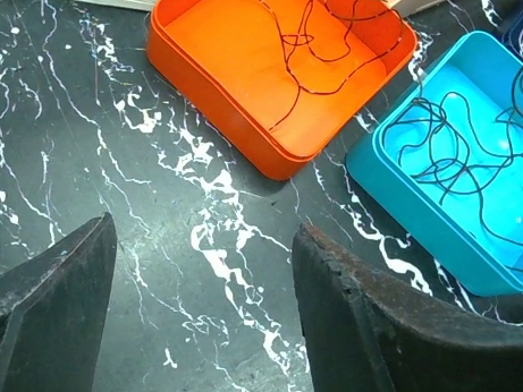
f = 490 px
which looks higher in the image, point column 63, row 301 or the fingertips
the fingertips
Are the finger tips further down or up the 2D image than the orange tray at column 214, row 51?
down
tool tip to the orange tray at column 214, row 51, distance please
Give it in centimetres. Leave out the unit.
34.2
